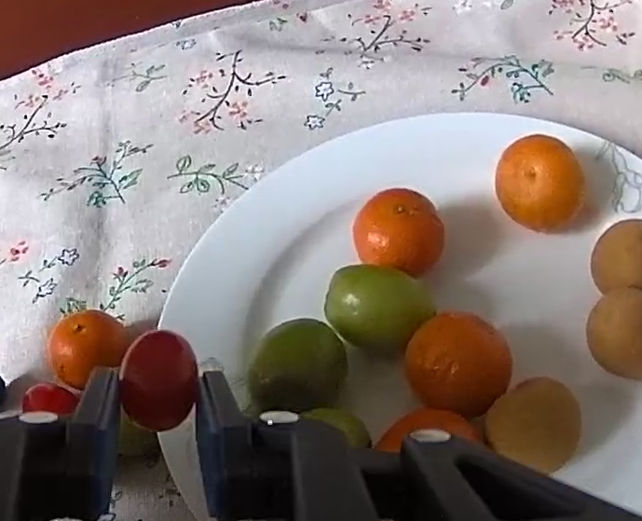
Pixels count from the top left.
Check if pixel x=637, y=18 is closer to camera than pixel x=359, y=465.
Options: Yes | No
No
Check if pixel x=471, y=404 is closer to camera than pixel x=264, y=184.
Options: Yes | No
Yes
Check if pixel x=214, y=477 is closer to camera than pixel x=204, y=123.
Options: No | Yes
Yes
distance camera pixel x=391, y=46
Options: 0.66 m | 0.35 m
0.35 m
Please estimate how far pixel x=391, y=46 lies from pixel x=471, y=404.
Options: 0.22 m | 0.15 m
0.22 m
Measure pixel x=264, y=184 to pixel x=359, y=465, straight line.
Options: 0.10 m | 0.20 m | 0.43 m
0.20 m
